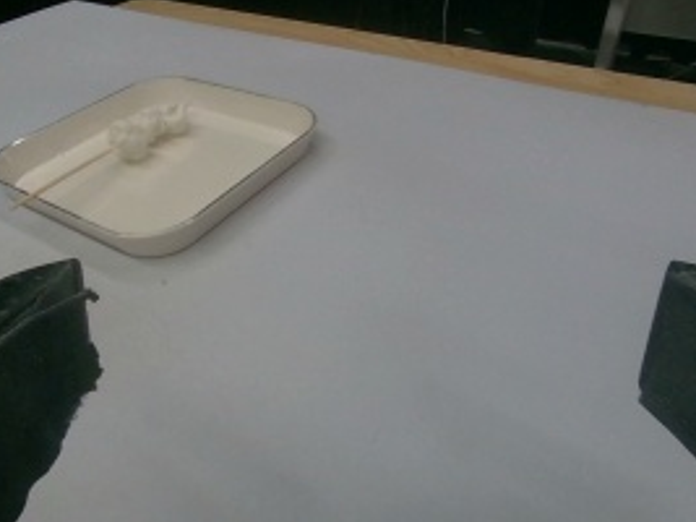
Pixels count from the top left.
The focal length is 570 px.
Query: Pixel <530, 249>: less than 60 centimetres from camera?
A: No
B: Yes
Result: B
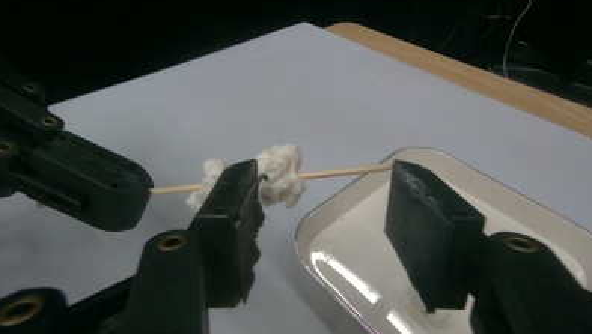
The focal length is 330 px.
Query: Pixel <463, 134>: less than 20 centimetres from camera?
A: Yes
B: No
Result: B
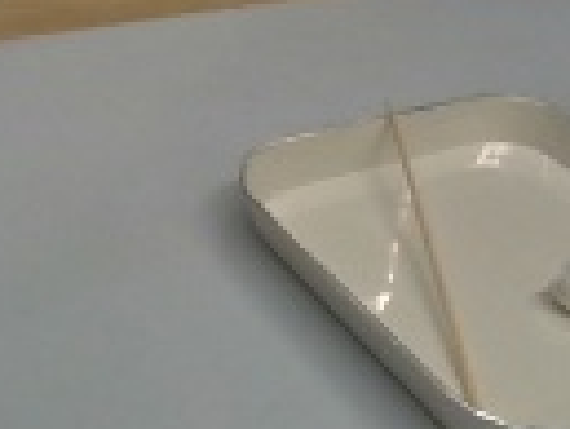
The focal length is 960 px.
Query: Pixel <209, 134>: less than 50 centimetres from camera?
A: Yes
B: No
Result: A
